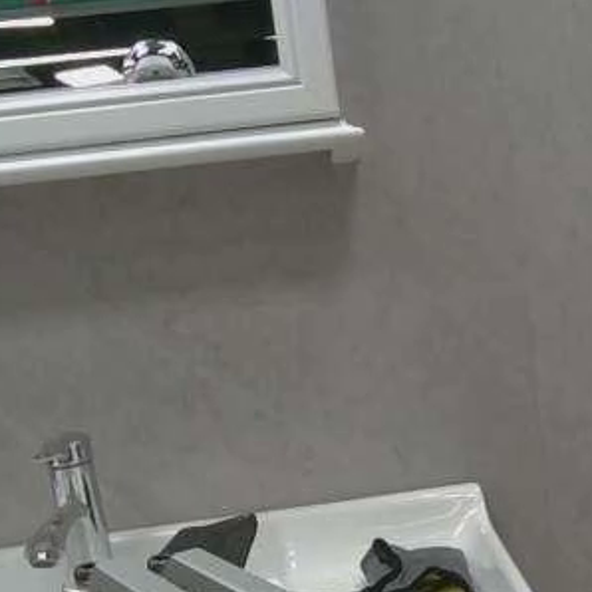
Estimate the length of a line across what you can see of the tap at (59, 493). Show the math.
Physical size ≈ 12.4 cm
Edge pixels: (51, 441), (70, 564)
Apparent size = sqrt((70 - 51)^2 + (564 - 441)^2) = 124 px
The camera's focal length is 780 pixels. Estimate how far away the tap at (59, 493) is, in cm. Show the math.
Depth = focal length * physical size / apparent size = 780 * 12.4 / 124 = 78.0 cm
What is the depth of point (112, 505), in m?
0.837
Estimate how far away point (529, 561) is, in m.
0.889
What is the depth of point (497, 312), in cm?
86.0
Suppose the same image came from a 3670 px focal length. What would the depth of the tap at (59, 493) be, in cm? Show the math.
Depth = focal length * physical size / apparent size = 3670 * 12.4 / 124 = 367.0 cm
